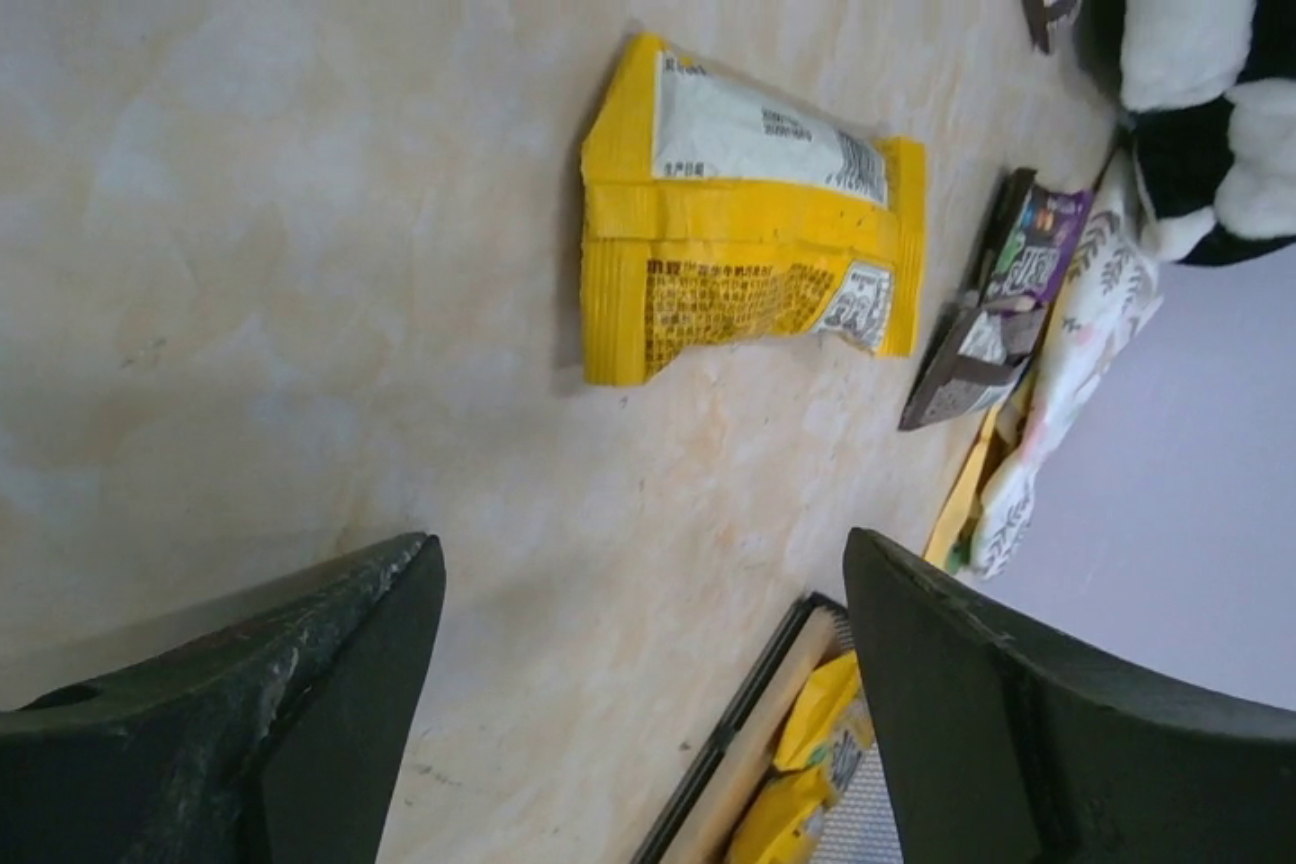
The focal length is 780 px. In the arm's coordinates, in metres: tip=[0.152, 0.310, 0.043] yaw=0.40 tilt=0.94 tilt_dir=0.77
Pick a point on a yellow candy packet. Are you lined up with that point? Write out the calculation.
Yellow candy packet: pixel (753, 233)
Spot straight below the gripper: (521, 481)
Error right in the image ≈ 0.046 m
Error up in the image ≈ 0.047 m
Image right, in the arm's axes = (cos(yaw), sin(yaw)) = (cos(0.40), sin(0.40)) = (0.921, 0.389)
Image up, in the arm's axes = (-sin(yaw), cos(yaw)) = (-0.389, 0.921)
Move = error right · image right + error up · image up = 0.046 · (0.921, 0.389) + 0.047 · (-0.389, 0.921) = (0.024, 0.061) m
New position = tip + move = (0.152, 0.310) + (0.024, 0.061) = (0.176, 0.371) m
Length of the move = √(0.024² + 0.061²) = 0.066 m
Lined up (within 0.02 m)? 0.066 ≥ 0.02, so no
